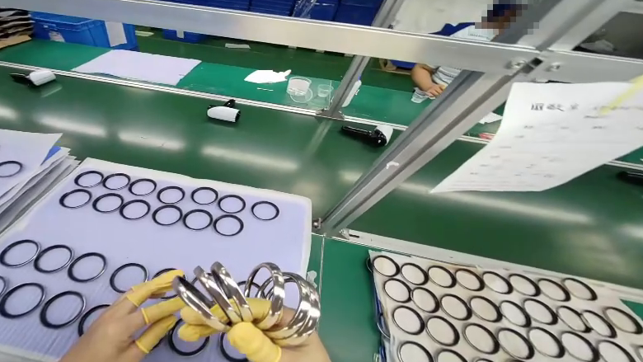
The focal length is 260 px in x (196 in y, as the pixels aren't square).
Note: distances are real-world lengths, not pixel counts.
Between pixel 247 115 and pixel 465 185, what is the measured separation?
795mm

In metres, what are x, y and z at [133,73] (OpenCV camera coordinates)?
(-0.816, -0.640, 0.932)

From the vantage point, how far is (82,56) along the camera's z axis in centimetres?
120.4

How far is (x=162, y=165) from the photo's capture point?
1328mm

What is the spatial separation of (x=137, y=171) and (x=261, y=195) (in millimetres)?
282

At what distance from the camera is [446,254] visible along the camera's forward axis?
29.98 inches

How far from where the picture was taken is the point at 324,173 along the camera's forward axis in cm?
138.9

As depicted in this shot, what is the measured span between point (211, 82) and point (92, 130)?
0.874 m

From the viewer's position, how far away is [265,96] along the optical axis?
113.6cm

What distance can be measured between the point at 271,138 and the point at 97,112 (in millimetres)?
1111

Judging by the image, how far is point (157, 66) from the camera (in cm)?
101.4

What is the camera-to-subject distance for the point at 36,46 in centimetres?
98.4

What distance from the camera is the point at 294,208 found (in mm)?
537

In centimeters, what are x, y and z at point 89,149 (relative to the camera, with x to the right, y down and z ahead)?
(-137.8, -24.4, 123.3)

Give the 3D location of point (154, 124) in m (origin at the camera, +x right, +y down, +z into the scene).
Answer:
(-0.954, -0.435, 1.292)

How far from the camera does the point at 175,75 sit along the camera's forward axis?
1.017m

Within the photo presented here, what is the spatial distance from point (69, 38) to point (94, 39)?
134 millimetres
